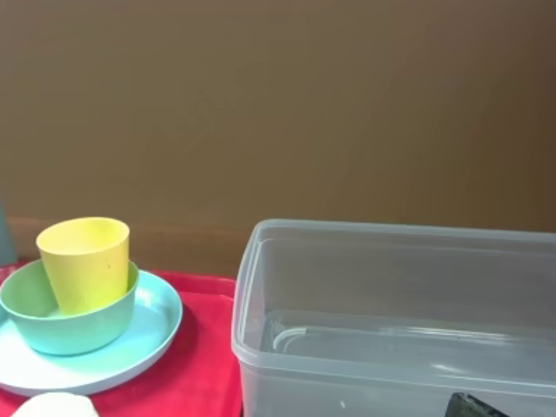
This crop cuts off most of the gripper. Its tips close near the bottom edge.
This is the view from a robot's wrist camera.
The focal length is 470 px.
Question: Could you estimate how far the pale green bowl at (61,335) is from the camera? (Unit: inches) Answer in a sentence.
Answer: In this image, the depth of the pale green bowl is roughly 14.2 inches.

Question: Tell me whether the cup at (84,245) sits left of the fingers.
Answer: Yep.

Question: how far do the fingers have to go forward to get to the cup at (84,245)
(Unit: inches) Answer in a sentence.
Answer: The forward distance from the fingertips along the gripper's pointing direction to the cup at (84,245) is 11.4 inches.

Question: How should I move, left or right, to get my gripper in line with the pale green bowl? Answer in a sentence.
Answer: To bring the tool in line with the pale green bowl, nudge it left.

